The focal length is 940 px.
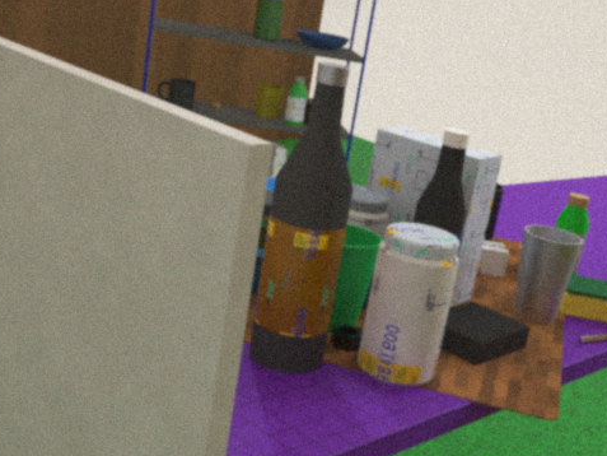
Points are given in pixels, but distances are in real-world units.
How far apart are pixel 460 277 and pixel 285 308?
0.343 meters

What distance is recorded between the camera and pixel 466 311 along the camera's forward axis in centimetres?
109.9

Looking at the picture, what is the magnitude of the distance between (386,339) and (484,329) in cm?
17.6

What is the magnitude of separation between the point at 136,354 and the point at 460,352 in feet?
1.424

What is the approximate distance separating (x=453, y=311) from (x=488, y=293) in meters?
0.185

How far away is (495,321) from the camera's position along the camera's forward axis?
108.2 cm

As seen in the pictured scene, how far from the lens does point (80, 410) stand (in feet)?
2.579

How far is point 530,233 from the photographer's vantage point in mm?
1152

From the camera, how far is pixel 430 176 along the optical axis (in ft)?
3.837

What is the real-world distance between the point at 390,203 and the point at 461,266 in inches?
4.92

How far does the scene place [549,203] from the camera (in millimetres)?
1868

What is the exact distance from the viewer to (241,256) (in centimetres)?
63.3

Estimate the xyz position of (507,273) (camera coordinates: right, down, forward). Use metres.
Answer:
(0.299, 0.066, 1.364)

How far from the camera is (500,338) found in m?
1.039

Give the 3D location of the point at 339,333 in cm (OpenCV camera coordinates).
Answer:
(3.8, 11.2, 100.6)

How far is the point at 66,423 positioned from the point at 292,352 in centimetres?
22.7

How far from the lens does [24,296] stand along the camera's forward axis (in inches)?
32.89

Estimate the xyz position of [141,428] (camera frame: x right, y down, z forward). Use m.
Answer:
(-0.122, 0.152, 0.724)
